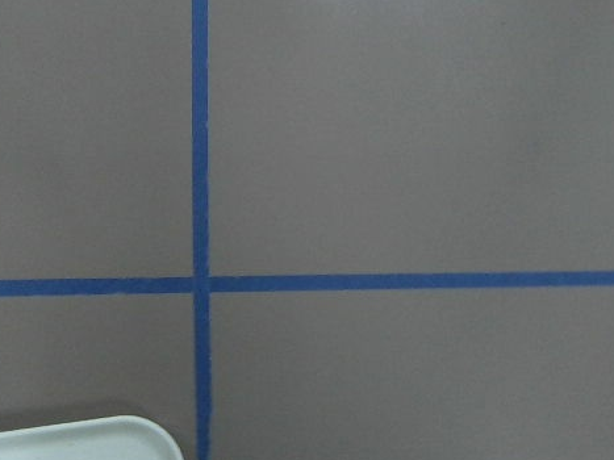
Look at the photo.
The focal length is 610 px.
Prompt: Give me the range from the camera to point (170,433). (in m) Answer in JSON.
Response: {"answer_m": 0.365}

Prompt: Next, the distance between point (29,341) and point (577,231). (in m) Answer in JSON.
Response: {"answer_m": 0.354}

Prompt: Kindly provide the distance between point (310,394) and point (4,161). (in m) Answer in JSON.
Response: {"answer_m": 0.234}

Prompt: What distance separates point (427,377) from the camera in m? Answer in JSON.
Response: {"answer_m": 0.394}

